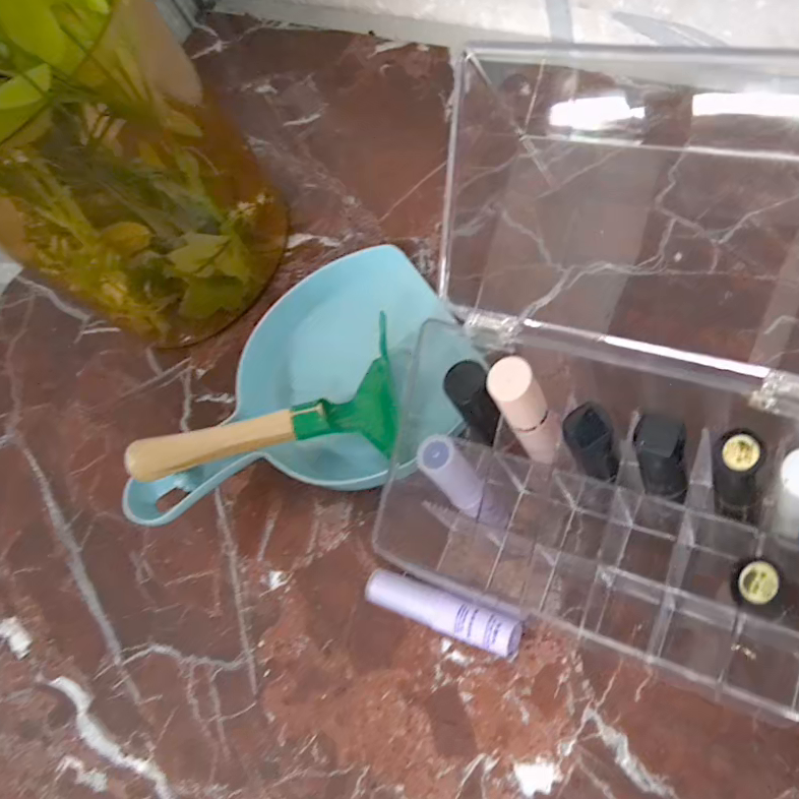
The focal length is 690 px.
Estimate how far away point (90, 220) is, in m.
0.40
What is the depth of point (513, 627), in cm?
31.8
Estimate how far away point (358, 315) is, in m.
0.43
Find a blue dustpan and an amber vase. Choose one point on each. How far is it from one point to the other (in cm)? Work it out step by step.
Blue dustpan: pixel (312, 345), depth ≈ 43.5 cm
Amber vase: pixel (123, 192), depth ≈ 40.1 cm
Gap across the image ≈ 12.8 cm
Depth gap = 43.5 - 40.1 = 3.4 cm
Straight-line distance = √(gap across the image² + depth gap²) = √(12.8² + 3.4²) = 13.2 cm
